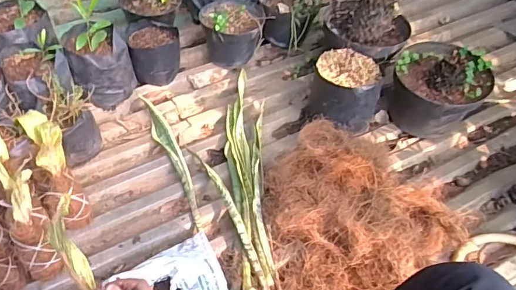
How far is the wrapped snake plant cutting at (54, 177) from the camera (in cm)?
87.0
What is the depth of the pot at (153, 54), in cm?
115.4
